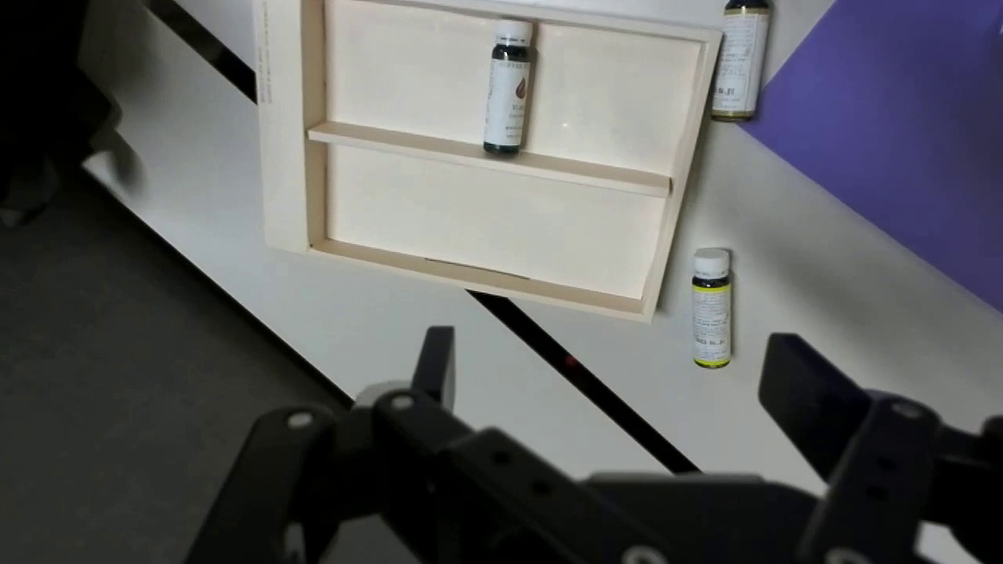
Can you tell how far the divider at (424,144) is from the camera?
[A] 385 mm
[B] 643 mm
[A]
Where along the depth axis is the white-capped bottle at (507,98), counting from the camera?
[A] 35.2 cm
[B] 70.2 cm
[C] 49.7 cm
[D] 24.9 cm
[A]
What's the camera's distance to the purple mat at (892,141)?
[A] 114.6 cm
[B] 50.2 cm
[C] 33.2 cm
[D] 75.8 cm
[C]
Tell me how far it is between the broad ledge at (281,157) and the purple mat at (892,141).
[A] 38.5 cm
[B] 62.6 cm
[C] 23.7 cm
[A]
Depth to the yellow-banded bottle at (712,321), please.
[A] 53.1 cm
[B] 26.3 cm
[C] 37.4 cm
[C]
